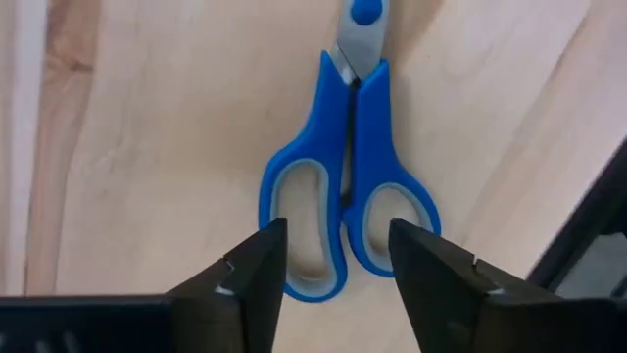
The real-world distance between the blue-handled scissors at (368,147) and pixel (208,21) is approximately 7.0 centimetres.
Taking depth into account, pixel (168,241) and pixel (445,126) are 12.4 centimetres apart.
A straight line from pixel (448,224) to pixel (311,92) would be 8.5 centimetres long.
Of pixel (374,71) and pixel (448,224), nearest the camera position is pixel (374,71).
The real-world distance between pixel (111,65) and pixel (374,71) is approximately 9.0 centimetres.
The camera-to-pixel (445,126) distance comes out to 12.7 centimetres.
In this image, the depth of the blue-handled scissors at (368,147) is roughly 11.5 centimetres.
